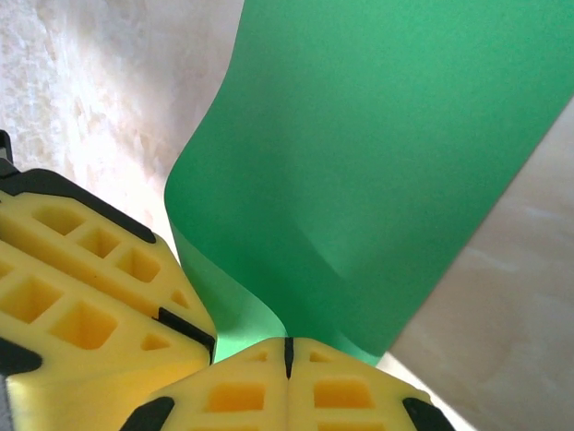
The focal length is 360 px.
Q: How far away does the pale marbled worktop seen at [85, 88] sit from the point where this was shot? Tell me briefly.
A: Roughly 22.4 centimetres from the viewpoint.
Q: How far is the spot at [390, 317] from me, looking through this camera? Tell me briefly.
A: About 9.5 centimetres.
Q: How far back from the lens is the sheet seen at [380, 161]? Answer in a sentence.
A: The camera is 9.1 centimetres from the sheet seen at [380, 161].
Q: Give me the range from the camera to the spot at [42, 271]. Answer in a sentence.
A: The camera is 7.7 centimetres from the spot at [42, 271].
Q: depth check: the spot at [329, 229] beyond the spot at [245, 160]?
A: no
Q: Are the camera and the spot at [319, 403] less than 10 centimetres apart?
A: yes
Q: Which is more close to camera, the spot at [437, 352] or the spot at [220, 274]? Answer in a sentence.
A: The spot at [437, 352] is in front.
